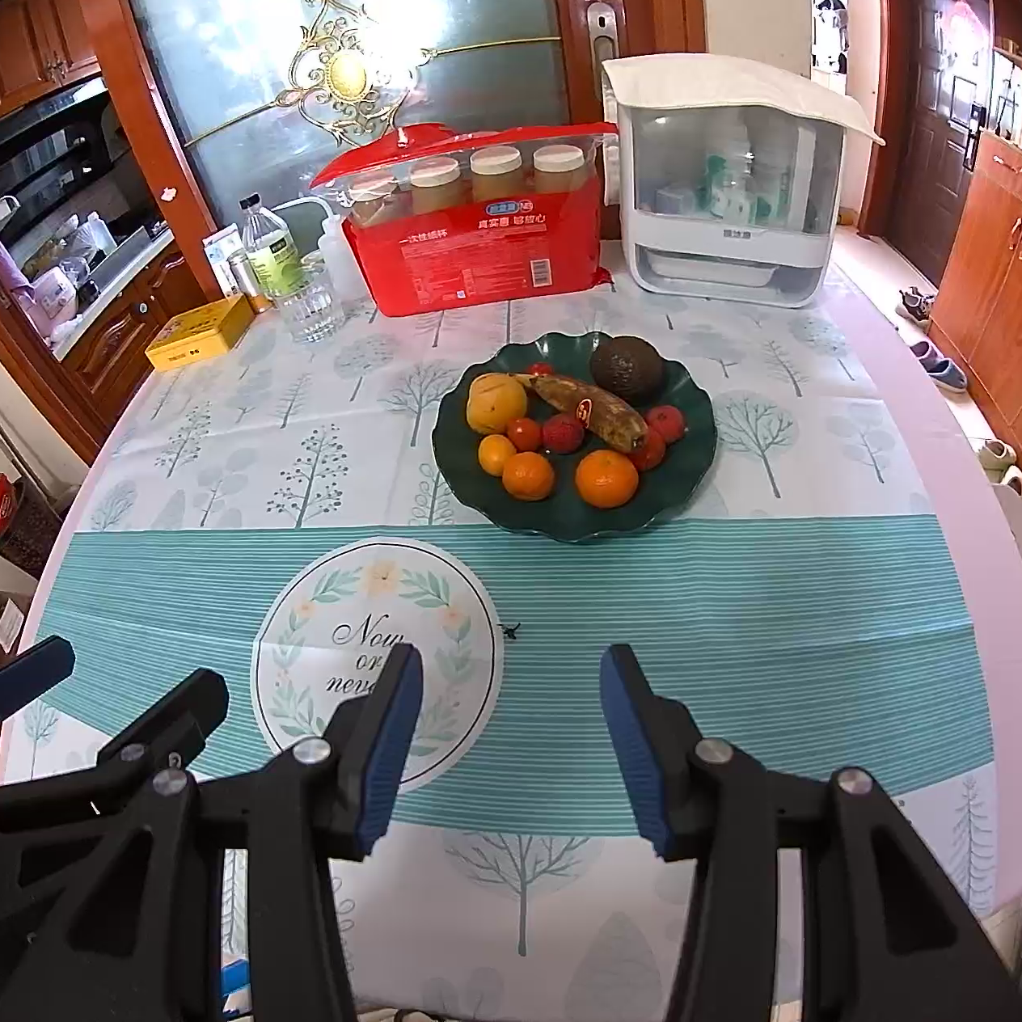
Ignore everything else; how wide is the yellow fruit at (497, 399)? Use inches. A rough figure will do. Just the number. -> 2
camera to the small red fruit at (650, 454) distance pls
Use inches. A rough figure will do. Just the number. -> 15
Between the dark green leaf-shaped plate at (559, 516) and the yellow fruit at (497, 399), what's the distance? Use inches. A rough figure will do. Just the number. -> 4
